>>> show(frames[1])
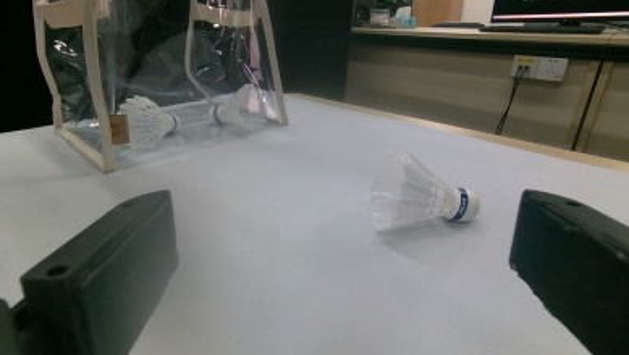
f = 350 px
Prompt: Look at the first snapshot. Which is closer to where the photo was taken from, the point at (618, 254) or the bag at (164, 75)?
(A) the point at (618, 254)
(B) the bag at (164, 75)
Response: A

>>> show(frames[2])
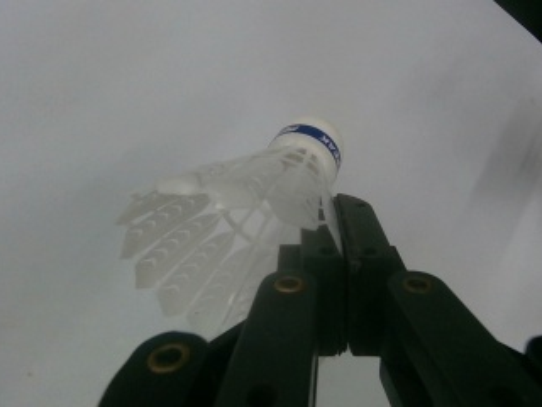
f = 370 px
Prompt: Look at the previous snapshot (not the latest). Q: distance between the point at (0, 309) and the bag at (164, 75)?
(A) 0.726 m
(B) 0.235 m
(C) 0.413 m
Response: C

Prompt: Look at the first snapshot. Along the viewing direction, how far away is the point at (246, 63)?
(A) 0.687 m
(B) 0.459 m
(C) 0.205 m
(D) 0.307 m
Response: B

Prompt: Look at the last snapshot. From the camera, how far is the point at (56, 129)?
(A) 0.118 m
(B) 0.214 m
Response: B

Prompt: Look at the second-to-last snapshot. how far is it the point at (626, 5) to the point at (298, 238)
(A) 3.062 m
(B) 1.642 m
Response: B

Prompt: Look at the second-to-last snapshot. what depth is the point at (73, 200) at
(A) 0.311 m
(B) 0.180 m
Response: A

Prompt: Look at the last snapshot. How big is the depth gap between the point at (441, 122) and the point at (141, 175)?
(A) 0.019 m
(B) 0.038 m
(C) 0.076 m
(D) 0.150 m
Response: C

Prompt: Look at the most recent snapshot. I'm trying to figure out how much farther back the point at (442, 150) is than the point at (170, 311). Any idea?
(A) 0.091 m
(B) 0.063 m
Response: A

